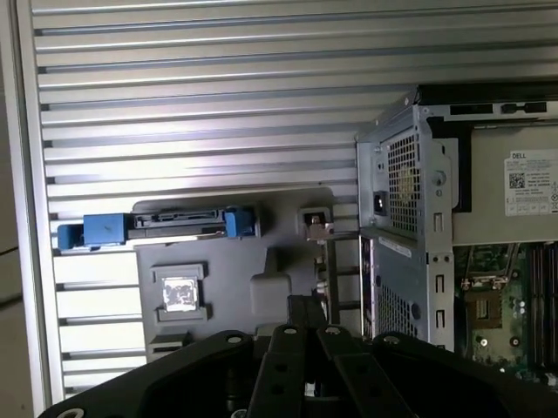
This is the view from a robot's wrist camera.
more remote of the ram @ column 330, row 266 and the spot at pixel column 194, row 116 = the spot at pixel column 194, row 116
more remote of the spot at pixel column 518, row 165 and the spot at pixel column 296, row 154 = the spot at pixel column 296, row 154
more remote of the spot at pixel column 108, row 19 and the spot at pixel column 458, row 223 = the spot at pixel column 108, row 19
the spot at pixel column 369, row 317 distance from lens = 13 in
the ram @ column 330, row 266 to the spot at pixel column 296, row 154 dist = 5 in
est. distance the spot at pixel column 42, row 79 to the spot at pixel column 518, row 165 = 18 in
